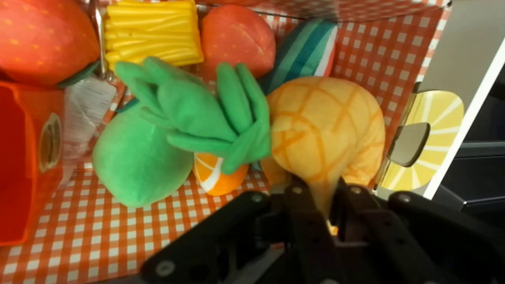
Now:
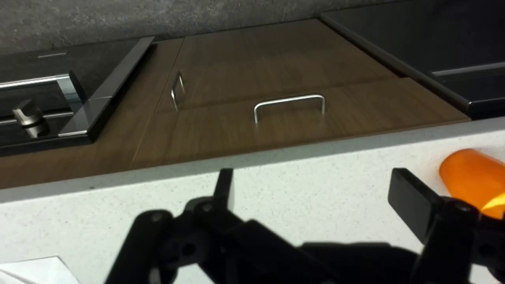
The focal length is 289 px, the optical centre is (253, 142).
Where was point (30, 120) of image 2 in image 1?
out of view
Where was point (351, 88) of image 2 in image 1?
hidden
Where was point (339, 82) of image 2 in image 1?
hidden
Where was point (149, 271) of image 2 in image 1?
on the gripper
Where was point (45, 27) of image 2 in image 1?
out of view
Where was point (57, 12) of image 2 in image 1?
out of view
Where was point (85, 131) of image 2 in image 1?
out of view
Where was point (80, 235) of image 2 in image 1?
out of view
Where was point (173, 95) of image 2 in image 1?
out of view
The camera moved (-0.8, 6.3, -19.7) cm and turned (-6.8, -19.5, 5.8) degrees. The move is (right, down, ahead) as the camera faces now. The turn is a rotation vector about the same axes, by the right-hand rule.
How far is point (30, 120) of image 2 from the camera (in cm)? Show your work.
Same point in image 1: out of view, so can't triangulate
Depth by eye ≈ 48.3 cm
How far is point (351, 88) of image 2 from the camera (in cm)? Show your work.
Same point in image 1: hidden, so can't triangulate
Depth by eye ≈ 48.4 cm
